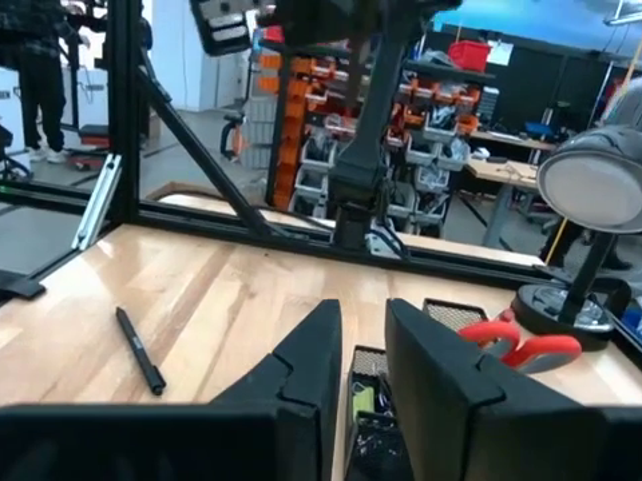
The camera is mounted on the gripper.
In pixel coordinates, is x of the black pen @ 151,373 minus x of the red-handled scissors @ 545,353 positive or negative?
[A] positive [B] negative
B
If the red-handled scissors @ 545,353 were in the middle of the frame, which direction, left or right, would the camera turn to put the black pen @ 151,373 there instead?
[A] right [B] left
B
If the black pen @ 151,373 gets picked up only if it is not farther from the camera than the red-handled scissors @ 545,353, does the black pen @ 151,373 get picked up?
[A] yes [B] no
B
